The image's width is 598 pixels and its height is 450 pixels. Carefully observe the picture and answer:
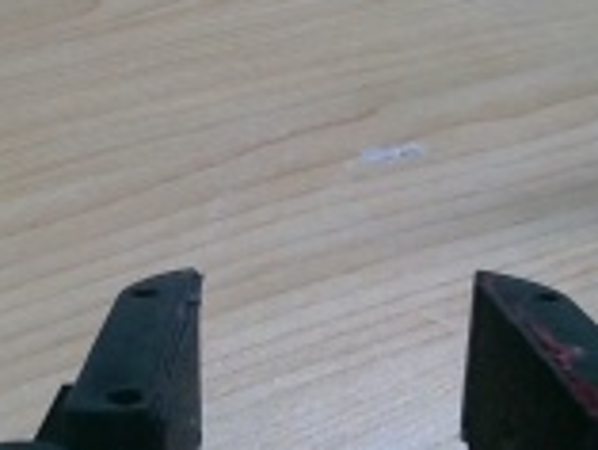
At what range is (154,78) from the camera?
24.6 centimetres

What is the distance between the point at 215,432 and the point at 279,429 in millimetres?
12

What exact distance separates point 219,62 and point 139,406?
7.74 inches

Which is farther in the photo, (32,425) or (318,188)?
(318,188)

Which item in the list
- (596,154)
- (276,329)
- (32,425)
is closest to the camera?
(32,425)

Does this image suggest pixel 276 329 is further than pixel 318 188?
No

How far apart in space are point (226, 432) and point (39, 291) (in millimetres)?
54

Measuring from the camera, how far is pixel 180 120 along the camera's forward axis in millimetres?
231

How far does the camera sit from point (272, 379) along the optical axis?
164mm

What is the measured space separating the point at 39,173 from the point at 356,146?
8.4cm

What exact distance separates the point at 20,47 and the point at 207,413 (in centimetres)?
14.6

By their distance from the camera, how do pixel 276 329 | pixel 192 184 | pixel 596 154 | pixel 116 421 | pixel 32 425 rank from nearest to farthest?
pixel 116 421, pixel 32 425, pixel 276 329, pixel 192 184, pixel 596 154

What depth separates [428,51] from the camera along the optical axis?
0.279m

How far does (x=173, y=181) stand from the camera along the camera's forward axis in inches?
8.27

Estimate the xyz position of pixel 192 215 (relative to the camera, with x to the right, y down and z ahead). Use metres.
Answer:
(-0.026, -0.002, 0.200)

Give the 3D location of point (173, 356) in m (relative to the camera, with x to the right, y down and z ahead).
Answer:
(-0.013, 0.013, 0.083)

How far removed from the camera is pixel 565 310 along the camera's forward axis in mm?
93

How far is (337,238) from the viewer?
20.0 centimetres

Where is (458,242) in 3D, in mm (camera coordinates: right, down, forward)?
(39, 5, 205)

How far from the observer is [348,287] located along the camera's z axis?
18.8 cm

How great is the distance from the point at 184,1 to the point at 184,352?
0.715 feet

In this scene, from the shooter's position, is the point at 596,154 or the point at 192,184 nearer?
the point at 192,184

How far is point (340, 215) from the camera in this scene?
20.7cm
